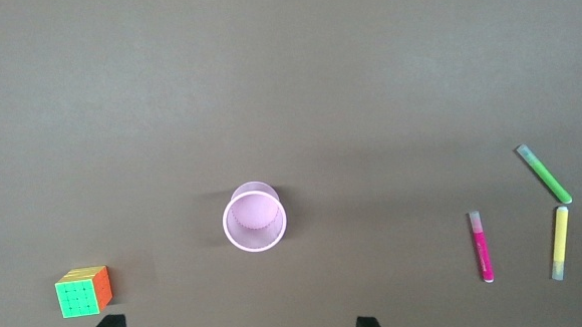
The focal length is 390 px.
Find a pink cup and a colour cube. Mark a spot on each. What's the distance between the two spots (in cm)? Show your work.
Pink cup: at (255, 220), depth ~ 64.5 cm
Colour cube: at (83, 290), depth ~ 61.2 cm
Difference across the image ~ 29.2 cm
Depth difference = 64.5 - 61.2 = 3.3 cm
Total distance = sqrt(difference across the image**2 + depth difference**2) = sqrt(29.2**2 + 3.3**2) = 29.4 cm
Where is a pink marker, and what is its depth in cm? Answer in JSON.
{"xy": [478, 230], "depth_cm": 66.3}
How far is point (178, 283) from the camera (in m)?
0.676
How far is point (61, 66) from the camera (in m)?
0.603
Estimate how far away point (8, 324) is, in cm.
68.4
